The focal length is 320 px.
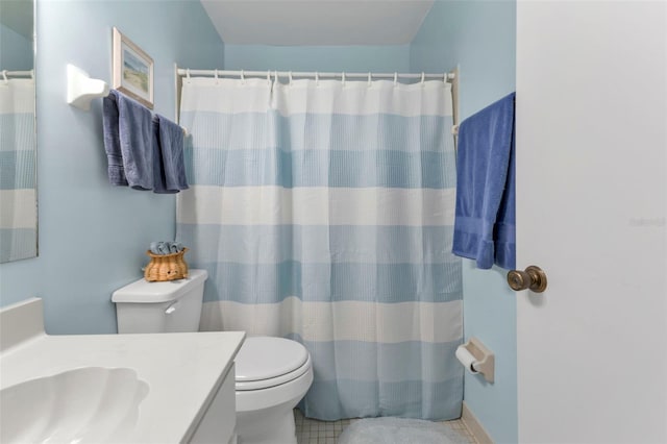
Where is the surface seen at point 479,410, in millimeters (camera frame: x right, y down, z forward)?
(688, 883, 1482)

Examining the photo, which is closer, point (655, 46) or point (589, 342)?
point (655, 46)

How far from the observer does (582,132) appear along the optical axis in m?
0.59

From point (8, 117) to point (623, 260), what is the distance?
1294 mm

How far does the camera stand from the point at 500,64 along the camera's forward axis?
1214mm

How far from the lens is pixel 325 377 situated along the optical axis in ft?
5.40

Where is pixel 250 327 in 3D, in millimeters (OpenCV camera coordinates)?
(-430, 549, 1640)

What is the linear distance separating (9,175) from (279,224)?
101 cm

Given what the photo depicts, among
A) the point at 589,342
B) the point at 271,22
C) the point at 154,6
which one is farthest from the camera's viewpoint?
the point at 271,22

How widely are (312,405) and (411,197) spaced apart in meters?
1.21

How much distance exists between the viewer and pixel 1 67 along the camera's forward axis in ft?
2.34

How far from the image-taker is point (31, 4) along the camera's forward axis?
793mm

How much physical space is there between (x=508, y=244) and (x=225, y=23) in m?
2.22

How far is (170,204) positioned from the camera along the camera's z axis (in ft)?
5.19

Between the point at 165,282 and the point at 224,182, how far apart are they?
24.2 inches

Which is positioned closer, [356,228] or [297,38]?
[356,228]

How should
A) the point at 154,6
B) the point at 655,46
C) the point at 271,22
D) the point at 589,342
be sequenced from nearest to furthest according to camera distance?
the point at 655,46 < the point at 589,342 < the point at 154,6 < the point at 271,22

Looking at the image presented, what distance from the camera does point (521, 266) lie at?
0.78m

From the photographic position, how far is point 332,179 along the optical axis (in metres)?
1.65

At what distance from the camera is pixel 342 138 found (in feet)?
5.41

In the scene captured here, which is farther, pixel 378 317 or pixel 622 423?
pixel 378 317

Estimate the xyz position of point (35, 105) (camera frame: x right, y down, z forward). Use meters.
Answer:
(-0.77, -0.30, 0.81)

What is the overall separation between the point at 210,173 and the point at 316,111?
64 cm
